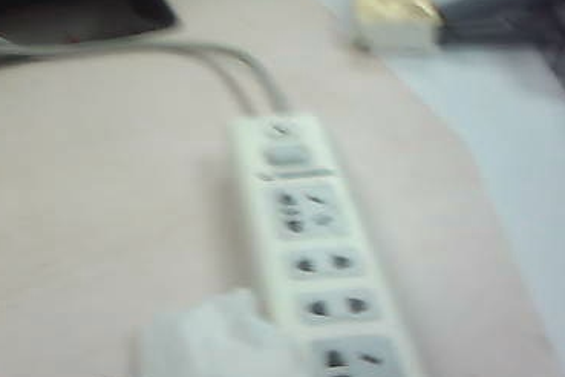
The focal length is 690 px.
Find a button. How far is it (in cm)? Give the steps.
Position in the image: (280, 155)
Opposite edges: (265, 157), (308, 153)
Apparent size = √((308 - 265)² + (157 - 153)²) = 43 px
Actual size ≈ 2.3 cm
Distance = focal length · actual size / apparent size = 690 · 2.3 / 43 = 36.9 cm
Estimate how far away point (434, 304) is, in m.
0.338
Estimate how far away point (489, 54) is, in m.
0.492
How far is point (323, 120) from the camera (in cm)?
44.3
